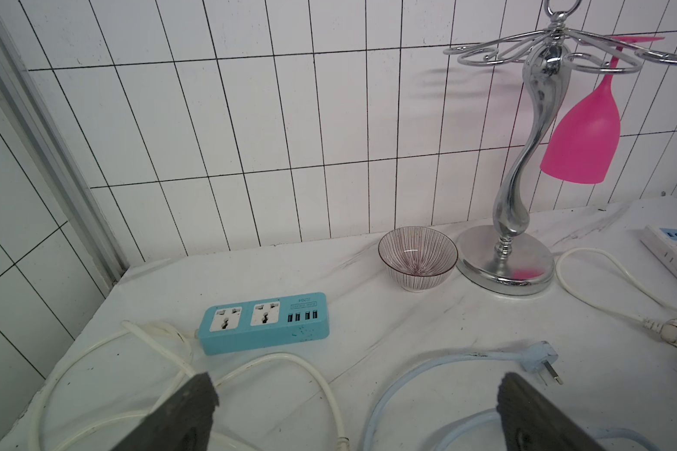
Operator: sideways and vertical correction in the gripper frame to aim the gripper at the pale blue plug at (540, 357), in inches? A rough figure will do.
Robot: The alignment correction needed for the pale blue plug at (540, 357) in gripper coordinates is 9 in right and 8 in down.
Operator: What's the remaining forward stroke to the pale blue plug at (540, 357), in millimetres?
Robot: The pale blue plug at (540, 357) is 169 mm ahead.
